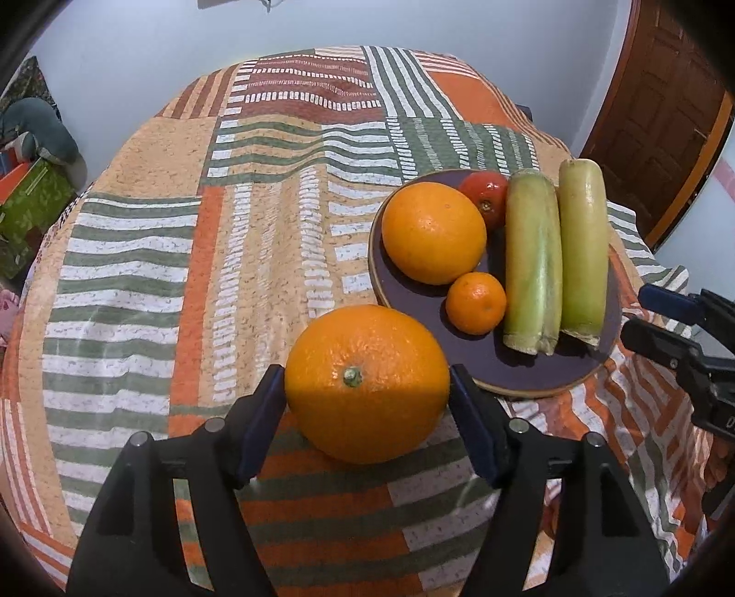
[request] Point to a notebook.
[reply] No notebook in this image
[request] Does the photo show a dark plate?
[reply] Yes
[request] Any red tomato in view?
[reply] Yes
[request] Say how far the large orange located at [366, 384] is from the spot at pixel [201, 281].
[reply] 149 millimetres
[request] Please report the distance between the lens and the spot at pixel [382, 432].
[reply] 89 millimetres
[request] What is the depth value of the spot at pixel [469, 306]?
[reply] 139 millimetres
